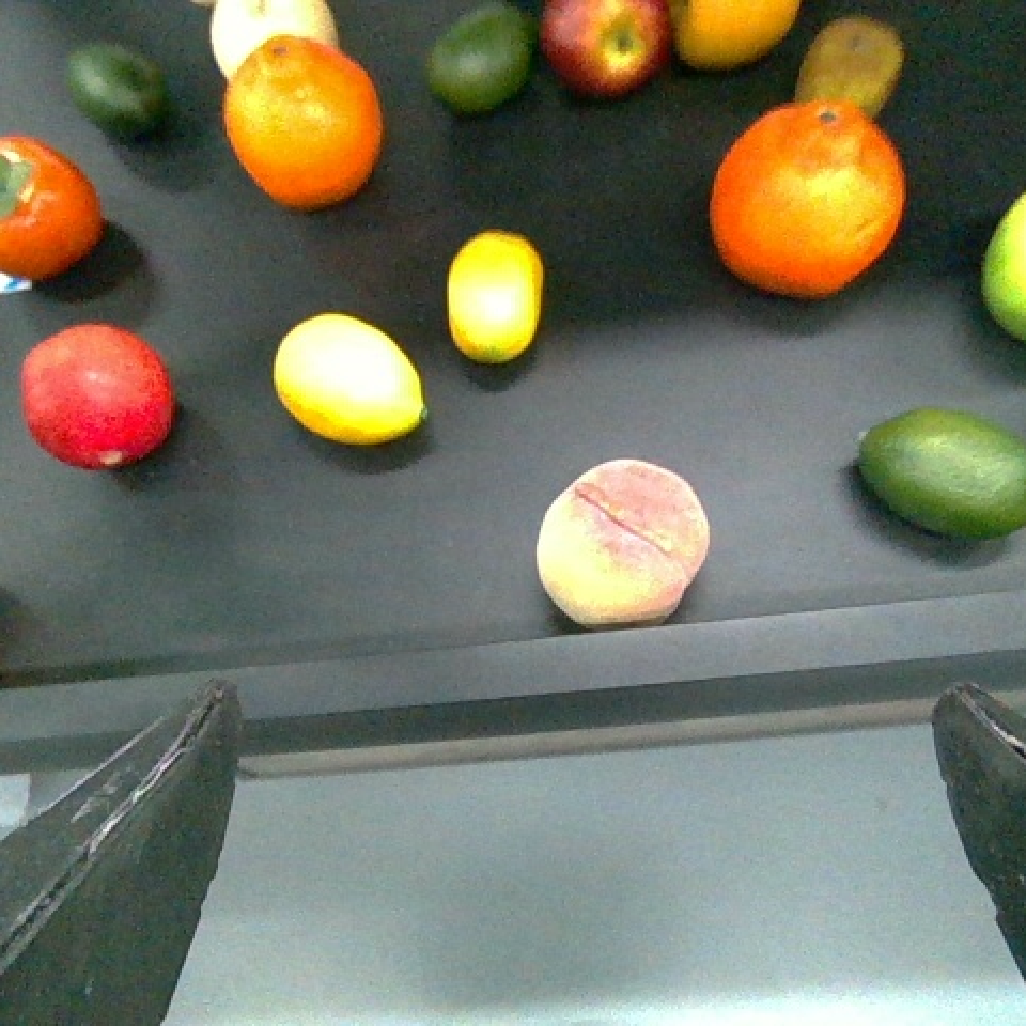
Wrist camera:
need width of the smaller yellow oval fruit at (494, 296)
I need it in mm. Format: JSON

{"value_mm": 55}

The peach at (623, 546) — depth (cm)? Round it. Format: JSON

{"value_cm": 39}

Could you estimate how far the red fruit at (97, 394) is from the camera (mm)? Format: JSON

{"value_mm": 461}

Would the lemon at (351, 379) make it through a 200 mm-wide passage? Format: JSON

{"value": true}

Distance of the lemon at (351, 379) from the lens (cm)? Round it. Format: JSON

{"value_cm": 45}

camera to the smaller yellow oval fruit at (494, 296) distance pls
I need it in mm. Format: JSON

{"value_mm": 474}

